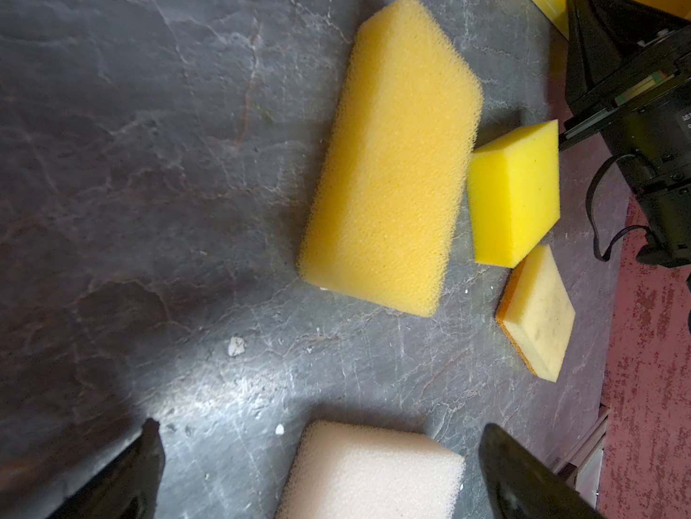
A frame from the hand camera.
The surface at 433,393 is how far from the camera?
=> 217 millimeters
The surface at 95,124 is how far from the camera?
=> 85 millimeters
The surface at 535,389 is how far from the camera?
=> 349 millimeters
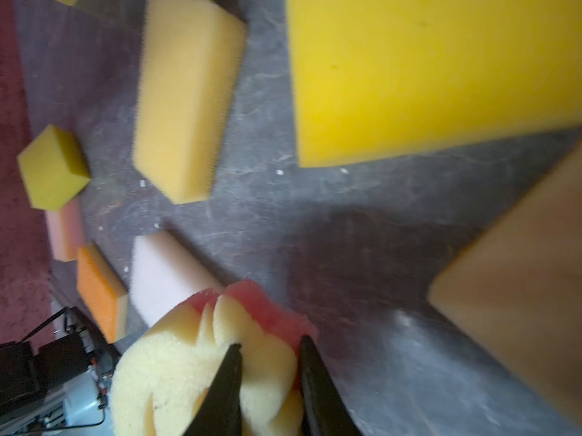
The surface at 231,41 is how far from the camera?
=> 133 millimeters
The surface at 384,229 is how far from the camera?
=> 117 millimeters
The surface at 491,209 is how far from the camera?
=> 96 millimeters
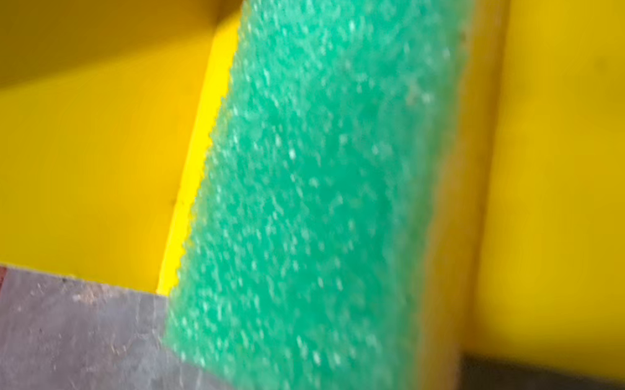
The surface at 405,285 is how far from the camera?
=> 73 millimeters
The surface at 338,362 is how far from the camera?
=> 76 millimeters
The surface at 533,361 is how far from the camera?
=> 76 millimeters
